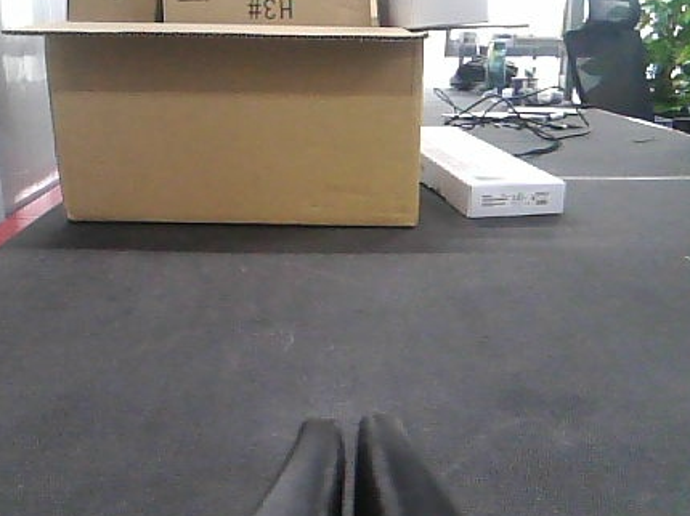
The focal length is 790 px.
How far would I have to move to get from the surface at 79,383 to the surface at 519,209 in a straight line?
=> 0.680 m
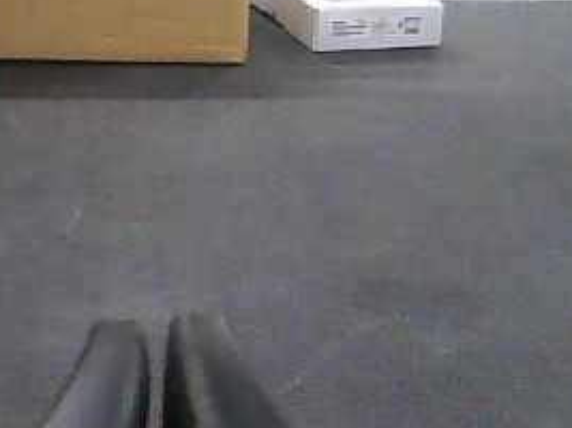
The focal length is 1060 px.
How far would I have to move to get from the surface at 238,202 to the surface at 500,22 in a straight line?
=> 0.657 m
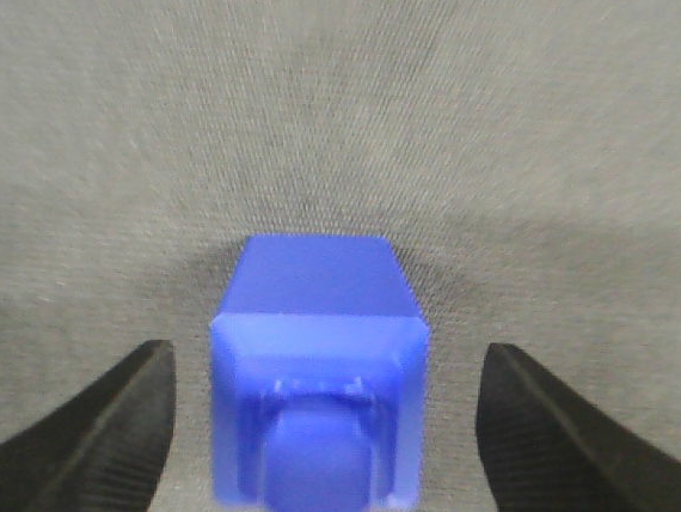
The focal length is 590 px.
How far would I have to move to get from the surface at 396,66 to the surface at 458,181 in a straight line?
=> 0.042 m
